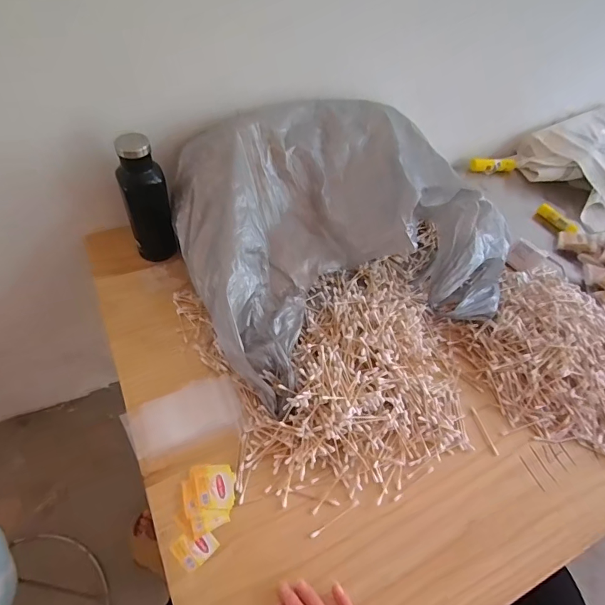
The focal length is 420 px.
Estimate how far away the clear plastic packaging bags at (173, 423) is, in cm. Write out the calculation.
Edge pixels: (127, 437), (237, 395)
Actual size: about 15.9 cm
Size in the image = sqrt((237 - 127)^2 + (437 - 395)^2) = 118 px
Distance = focal length * actual size / size in the image = 420 * 15.9 / 118 = 56.6 cm
